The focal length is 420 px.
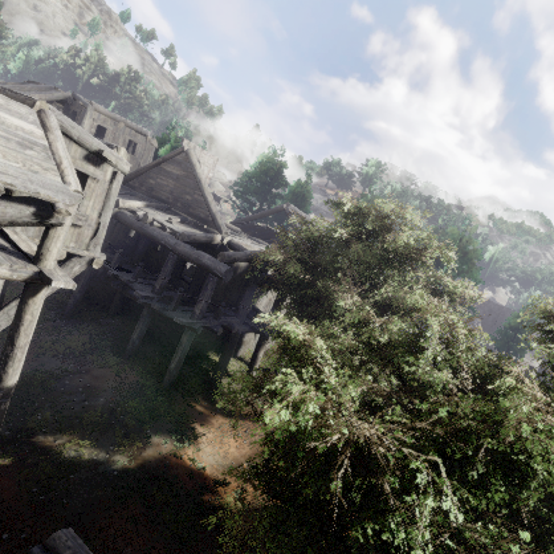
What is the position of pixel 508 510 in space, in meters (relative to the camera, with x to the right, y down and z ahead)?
(3.34, 3.36, 5.89)

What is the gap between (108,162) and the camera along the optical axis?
11.4 m

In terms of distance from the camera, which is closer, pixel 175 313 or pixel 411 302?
pixel 411 302

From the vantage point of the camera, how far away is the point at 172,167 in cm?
2153

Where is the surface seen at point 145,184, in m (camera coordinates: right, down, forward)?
(-6.80, -4.80, 22.61)

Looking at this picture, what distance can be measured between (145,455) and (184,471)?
1280mm

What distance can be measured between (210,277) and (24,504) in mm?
8433

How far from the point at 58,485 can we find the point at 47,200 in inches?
305

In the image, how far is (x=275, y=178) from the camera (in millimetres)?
46558

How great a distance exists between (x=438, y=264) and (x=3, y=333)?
26.0 m

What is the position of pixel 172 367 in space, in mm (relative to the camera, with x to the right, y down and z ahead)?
(-3756, 3329, 15736)

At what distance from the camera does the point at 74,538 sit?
6685 mm

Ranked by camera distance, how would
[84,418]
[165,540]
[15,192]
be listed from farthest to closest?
1. [84,418]
2. [165,540]
3. [15,192]

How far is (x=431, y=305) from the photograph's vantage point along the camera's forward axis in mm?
7988

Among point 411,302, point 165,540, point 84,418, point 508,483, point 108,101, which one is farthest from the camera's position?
point 108,101

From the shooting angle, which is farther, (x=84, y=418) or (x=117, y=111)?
(x=117, y=111)

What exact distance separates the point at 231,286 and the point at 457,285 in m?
10.0

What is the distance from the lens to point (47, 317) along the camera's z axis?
18687 mm

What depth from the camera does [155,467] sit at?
1266 cm

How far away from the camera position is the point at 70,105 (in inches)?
1131

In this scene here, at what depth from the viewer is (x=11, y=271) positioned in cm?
832

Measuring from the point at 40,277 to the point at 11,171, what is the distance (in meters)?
2.08

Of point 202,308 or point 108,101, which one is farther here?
point 108,101
